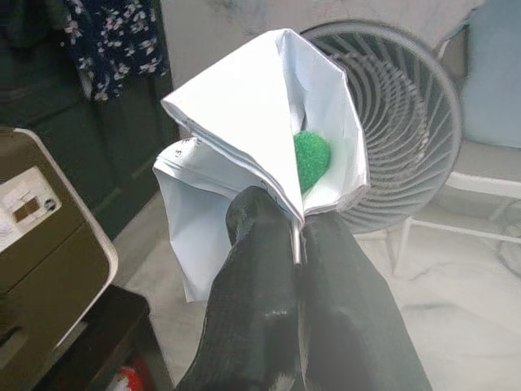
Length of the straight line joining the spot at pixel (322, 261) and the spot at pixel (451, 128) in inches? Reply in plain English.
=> Around 13.9 inches, point to point.
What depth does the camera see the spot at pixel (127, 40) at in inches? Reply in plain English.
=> Close to 39.0 inches.
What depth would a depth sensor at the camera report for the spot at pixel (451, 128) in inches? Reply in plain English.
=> Looks like 13.8 inches.
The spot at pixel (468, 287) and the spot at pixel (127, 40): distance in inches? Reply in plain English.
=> Roughly 49.9 inches.
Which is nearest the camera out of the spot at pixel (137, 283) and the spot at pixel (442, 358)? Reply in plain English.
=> The spot at pixel (442, 358), it seems.
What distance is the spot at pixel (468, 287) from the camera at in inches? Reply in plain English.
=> It's roughly 39.5 inches from the lens.
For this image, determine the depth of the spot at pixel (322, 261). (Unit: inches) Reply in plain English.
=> I'd say 2.6 inches.
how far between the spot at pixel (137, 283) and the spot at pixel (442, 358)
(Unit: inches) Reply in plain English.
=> approx 34.4 inches
